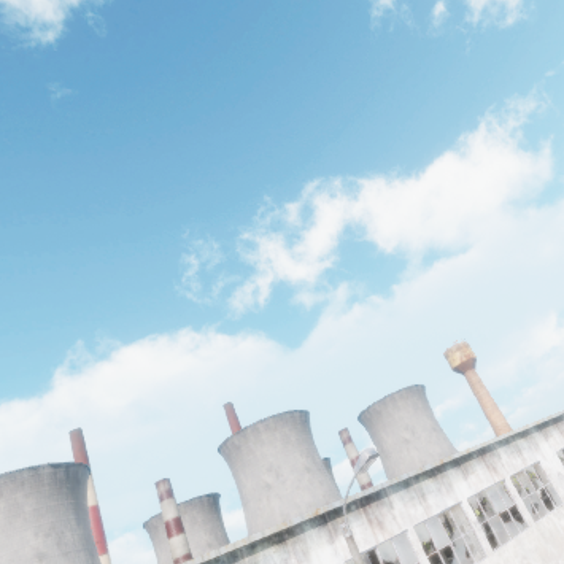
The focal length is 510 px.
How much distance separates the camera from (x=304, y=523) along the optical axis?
19.3 metres

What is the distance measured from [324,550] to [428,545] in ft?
124

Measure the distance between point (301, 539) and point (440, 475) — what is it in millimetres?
8655

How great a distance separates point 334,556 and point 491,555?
8.77 metres

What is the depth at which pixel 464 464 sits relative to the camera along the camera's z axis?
25.1 metres

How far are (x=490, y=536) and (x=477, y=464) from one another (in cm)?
2410

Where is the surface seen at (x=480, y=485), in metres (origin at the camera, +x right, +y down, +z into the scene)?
(10.40, 10.67, 24.69)

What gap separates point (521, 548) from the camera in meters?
23.3

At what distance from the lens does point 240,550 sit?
58.3ft

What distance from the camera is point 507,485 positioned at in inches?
1014

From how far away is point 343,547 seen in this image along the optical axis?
19427mm

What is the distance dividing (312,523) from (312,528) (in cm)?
18

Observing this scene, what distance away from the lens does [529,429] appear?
1161 inches

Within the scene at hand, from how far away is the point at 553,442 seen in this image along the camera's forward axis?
29.8m

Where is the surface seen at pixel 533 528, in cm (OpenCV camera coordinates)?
(1323, 1304, 2449)

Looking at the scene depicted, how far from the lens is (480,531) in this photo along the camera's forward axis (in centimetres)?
2285

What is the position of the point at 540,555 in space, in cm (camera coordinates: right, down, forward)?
(1319, 1398, 2360)
